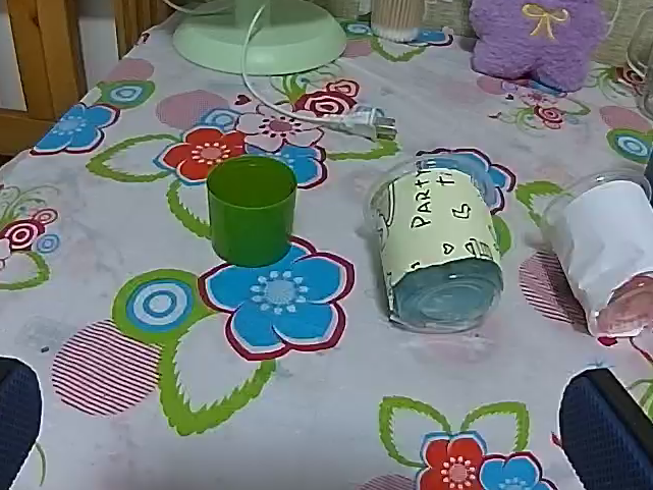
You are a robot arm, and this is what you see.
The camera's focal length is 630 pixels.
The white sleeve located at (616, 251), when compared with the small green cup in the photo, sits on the right.
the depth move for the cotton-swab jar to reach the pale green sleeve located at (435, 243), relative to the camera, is closer
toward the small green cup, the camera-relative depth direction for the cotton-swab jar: closer
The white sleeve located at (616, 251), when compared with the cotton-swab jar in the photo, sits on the right.
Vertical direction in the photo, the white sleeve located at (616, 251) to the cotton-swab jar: up.
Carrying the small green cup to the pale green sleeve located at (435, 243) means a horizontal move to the right in the frame.
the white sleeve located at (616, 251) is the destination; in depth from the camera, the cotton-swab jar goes closer
